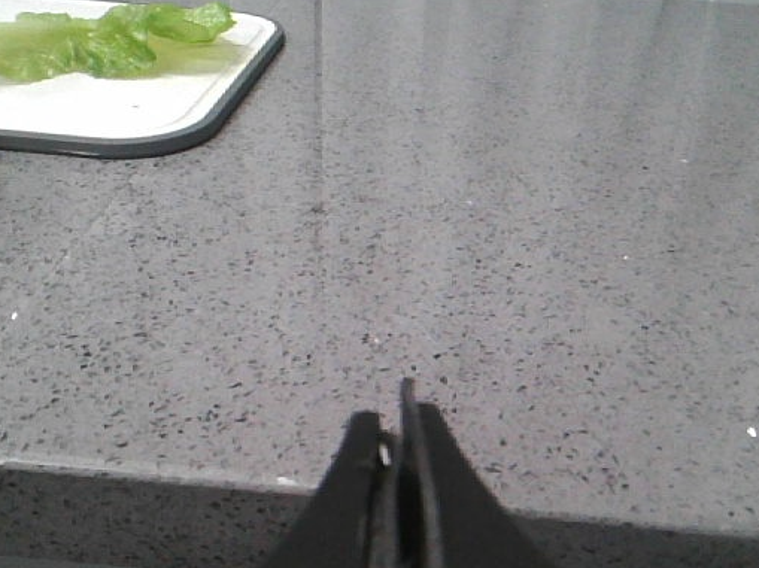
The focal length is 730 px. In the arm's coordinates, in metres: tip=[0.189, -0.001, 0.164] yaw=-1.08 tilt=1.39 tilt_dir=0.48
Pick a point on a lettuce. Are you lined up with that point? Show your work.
Lettuce: pixel (82, 40)
Going straight down, the gripper lands: below the image
Offset right in the image: about -0.173 m
Offset up in the image: about 0.342 m
Image right, in the arm's axes = (cos(yaw), sin(yaw)) = (cos(-1.08), sin(-1.08)) = (0.471, -0.882)
Image up, in the arm's axes = (-sin(yaw), cos(yaw)) = (0.882, 0.471)
Move = offset right * image right + offset up * image up = -0.173 * (0.471, -0.882) + 0.342 * (0.882, 0.471) = (0.220, 0.314) m
Target = tip + move = (0.189, -0.001) + (0.220, 0.314) = (0.409, 0.313) m
Distance to move = sqrt(0.220^2 + 0.314^2) = 0.383 m
Lined up (within 0.02 m)? 0.383 >= 0.02, so no
